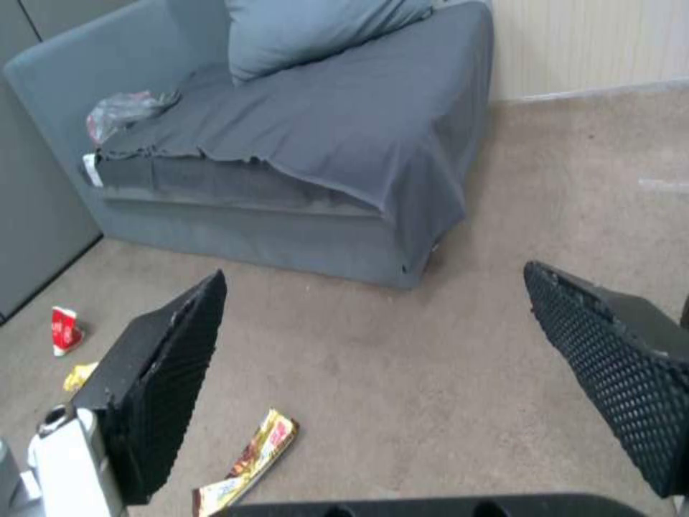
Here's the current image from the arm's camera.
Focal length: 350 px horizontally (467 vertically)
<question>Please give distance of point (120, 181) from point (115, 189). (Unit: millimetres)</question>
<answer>roughly 63 millimetres</answer>
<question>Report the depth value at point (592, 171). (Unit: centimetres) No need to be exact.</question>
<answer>Roughly 86 centimetres.</answer>
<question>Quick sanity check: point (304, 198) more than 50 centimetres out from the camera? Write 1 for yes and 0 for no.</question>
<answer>1</answer>
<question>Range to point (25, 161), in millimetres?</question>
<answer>It's about 1247 millimetres away.</answer>
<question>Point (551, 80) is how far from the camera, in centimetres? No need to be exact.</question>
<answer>I'd say 113 centimetres.</answer>
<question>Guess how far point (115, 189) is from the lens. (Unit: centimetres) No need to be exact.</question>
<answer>It's about 113 centimetres away.</answer>
